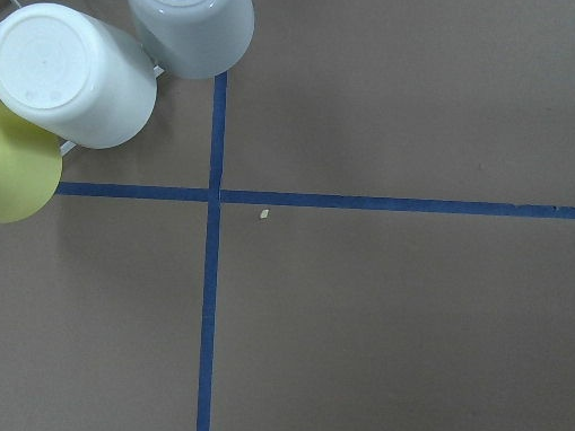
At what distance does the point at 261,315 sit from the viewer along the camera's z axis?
0.402m

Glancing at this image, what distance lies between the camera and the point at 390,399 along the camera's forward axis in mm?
406

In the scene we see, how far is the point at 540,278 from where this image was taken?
0.415m

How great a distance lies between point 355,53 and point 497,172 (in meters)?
0.144

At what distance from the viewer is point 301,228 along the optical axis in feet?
1.328

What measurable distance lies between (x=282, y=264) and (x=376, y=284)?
2.90 inches

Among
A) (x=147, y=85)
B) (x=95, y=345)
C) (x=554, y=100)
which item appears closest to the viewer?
(x=147, y=85)

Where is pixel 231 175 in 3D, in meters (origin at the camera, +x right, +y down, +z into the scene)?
(-0.043, -0.031, 0.402)

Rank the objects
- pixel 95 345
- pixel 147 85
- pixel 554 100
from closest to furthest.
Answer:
1. pixel 147 85
2. pixel 95 345
3. pixel 554 100

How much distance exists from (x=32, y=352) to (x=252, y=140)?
232mm

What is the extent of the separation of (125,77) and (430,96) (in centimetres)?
24.2

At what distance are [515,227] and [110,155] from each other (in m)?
0.317

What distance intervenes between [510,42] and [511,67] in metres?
0.020

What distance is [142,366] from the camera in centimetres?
39.5

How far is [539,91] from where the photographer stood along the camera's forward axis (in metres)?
0.418

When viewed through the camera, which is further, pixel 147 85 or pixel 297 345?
pixel 297 345

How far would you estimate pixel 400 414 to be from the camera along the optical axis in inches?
16.01

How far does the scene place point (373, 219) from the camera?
408 millimetres

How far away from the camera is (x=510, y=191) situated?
41.5 centimetres

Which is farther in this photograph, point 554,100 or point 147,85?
point 554,100

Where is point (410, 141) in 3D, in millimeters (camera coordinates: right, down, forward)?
(95, -57, 411)

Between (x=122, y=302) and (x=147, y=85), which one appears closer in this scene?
(x=147, y=85)

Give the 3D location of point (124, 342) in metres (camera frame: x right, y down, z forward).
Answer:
(-0.123, 0.096, 0.395)
